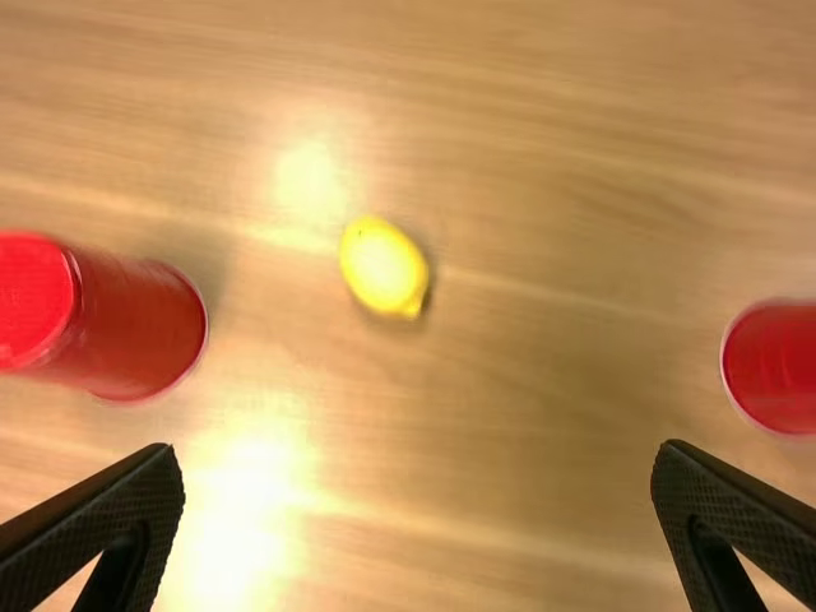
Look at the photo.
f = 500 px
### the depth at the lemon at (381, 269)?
About 29.6 centimeters.

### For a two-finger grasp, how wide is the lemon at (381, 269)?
About 6.5 centimeters.

